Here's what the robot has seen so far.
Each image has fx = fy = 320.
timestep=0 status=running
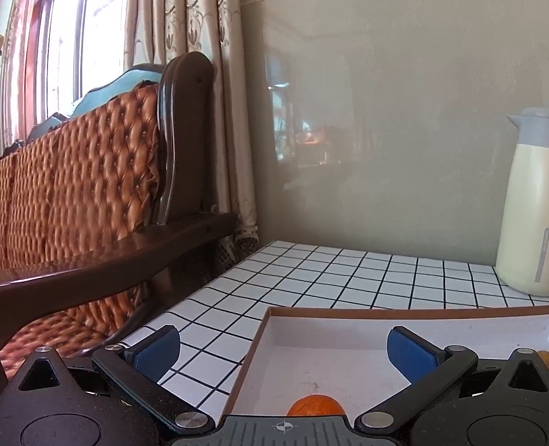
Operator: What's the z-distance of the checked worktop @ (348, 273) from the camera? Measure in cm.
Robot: ~48.7 cm.
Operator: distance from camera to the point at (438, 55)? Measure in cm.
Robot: ~46.4 cm.
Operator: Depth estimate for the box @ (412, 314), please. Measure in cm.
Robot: ~27.7 cm.
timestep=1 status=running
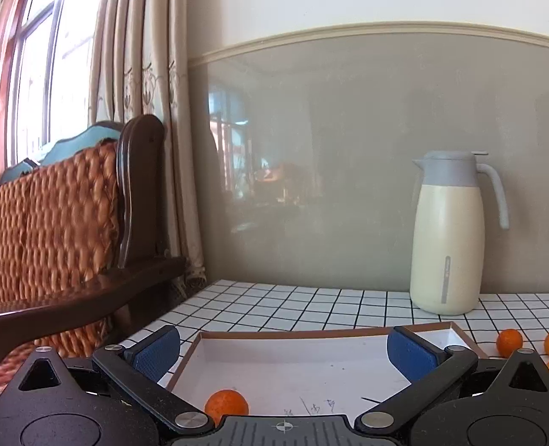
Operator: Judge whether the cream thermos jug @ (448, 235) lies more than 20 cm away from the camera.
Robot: Yep.
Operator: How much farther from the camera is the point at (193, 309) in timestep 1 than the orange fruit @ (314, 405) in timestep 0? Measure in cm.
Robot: 39.2 cm.
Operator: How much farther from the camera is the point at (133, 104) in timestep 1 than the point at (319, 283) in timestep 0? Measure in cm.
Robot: 25.6 cm.
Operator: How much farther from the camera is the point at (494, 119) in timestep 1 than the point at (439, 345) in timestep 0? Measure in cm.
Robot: 24.2 cm.
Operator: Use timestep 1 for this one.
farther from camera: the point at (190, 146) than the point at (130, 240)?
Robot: Yep.
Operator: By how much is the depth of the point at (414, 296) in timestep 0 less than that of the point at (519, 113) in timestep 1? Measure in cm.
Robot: 9.0 cm.
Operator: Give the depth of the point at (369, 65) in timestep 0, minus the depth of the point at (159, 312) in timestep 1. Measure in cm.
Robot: -13.9 cm.
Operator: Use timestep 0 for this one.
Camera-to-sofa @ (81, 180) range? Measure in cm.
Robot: ~67.0 cm.
